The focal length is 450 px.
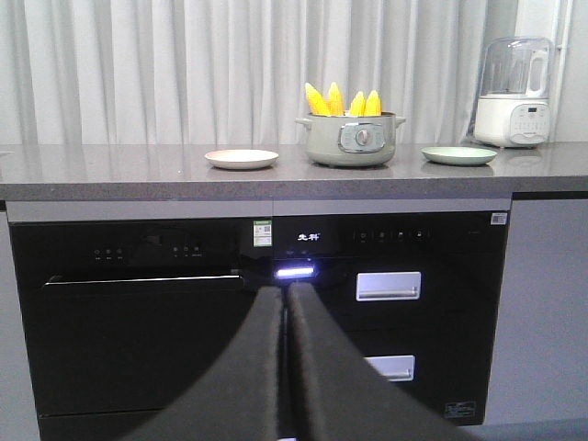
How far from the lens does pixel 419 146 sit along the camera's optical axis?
163.5 centimetres

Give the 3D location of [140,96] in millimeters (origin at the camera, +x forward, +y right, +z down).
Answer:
(1577, -501, -358)

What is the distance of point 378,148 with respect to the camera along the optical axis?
1180mm

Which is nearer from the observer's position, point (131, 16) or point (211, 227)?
point (211, 227)

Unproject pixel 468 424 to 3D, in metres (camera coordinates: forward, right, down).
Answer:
(1.276, 0.511, 0.628)

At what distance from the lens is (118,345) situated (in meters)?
1.073

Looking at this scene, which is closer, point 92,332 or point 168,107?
point 92,332

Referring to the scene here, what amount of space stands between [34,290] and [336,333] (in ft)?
3.676

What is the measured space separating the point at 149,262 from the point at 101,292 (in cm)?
12.5

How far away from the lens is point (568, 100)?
170.0cm

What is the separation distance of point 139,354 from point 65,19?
1.114m

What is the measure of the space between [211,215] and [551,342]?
965mm

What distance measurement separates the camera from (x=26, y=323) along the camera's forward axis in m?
1.048

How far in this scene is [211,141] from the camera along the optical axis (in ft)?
5.503

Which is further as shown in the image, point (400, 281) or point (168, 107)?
point (168, 107)

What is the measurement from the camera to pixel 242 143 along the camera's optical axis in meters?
1.664

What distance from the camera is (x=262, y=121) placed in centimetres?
164.8

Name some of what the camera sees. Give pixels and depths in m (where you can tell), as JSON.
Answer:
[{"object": "green plate", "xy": [458, 156], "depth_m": 1.203}, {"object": "corn", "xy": [334, 101]}, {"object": "white plate", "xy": [241, 160], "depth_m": 1.179}, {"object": "grey-green pot", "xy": [350, 144], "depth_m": 1.165}]
